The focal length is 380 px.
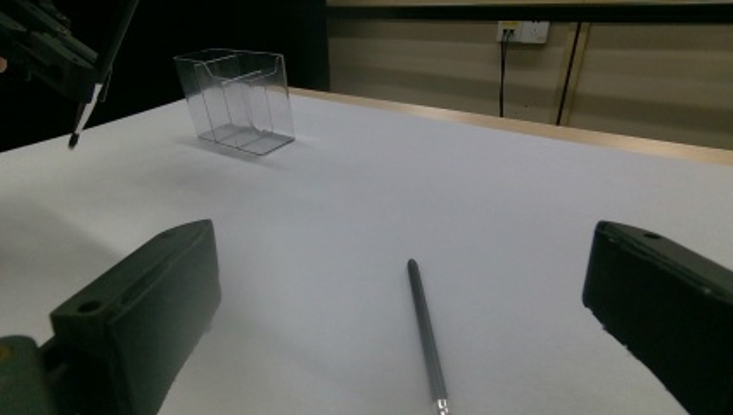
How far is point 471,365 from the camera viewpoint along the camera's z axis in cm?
19.1

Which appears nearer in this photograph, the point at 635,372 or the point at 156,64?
the point at 635,372

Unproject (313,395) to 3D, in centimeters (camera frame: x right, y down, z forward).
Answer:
(-2.5, 9.2, 18.3)

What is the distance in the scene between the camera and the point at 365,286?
245 millimetres

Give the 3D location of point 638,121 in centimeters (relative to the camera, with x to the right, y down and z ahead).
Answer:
(94.2, -29.3, 128.5)

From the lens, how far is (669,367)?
0.225 feet

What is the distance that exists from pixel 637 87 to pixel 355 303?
4.705ft

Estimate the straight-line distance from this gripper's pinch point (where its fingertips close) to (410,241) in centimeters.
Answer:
17.2

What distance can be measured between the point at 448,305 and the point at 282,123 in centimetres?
30.5

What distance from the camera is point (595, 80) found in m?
1.294

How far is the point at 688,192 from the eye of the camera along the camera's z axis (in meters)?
0.311

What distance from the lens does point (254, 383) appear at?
7.51 inches

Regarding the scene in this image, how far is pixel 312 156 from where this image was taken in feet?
1.387

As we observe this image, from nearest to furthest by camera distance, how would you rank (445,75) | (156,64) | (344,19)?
(156,64) < (445,75) < (344,19)

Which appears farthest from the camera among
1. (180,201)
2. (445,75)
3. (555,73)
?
(445,75)

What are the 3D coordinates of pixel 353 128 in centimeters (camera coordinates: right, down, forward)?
(-1.6, -10.1, 48.7)

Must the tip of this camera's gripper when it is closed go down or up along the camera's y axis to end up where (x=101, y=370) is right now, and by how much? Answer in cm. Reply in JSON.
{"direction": "down", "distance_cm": 1.8}

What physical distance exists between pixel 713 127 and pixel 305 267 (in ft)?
4.944

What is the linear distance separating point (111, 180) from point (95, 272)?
164 mm

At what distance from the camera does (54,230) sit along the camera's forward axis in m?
0.321

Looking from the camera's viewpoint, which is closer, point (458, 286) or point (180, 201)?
point (458, 286)

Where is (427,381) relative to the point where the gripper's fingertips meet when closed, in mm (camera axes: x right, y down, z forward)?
(22, 80, 73)

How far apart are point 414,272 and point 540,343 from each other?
0.273 ft

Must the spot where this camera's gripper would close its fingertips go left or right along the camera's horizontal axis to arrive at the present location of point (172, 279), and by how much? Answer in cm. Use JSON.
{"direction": "left", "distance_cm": 4.5}

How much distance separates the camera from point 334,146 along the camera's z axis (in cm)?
44.4

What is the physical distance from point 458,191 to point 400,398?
0.203 metres

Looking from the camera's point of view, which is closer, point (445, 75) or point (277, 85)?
point (277, 85)
